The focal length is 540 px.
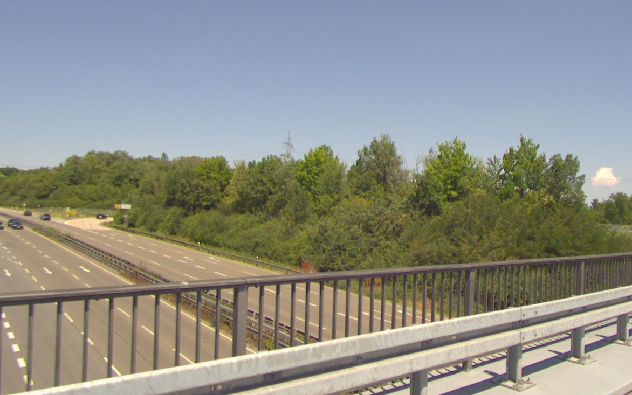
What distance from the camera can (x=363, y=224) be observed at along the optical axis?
67303mm

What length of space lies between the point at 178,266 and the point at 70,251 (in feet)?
63.5

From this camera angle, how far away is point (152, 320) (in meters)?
36.3

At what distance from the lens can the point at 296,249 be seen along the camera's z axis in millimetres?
70529

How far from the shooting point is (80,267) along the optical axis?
198 ft

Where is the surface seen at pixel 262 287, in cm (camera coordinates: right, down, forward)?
(-508, 837, 5162)

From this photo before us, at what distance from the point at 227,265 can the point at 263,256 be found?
961 centimetres

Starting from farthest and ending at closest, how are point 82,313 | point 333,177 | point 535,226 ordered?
point 333,177, point 535,226, point 82,313

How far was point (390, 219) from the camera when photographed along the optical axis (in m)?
60.4

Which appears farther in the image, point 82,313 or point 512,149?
point 512,149

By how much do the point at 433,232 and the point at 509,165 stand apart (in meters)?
12.4

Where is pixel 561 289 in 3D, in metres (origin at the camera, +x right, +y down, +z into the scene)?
(2.89, 1.03, 6.14)

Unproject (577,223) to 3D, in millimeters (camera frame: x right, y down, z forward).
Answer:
(23906, 2327, 47788)

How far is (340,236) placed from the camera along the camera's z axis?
6374cm

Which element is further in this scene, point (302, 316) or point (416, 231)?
point (416, 231)

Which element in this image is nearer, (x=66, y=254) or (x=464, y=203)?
(x=464, y=203)

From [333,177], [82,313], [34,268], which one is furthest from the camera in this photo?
[333,177]

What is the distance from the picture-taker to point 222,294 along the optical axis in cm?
4779

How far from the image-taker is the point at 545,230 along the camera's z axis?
46913mm

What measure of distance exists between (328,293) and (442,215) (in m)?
17.2

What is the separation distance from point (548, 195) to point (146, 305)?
40844mm

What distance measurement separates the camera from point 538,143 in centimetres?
6086

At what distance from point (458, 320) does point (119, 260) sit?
41937 mm
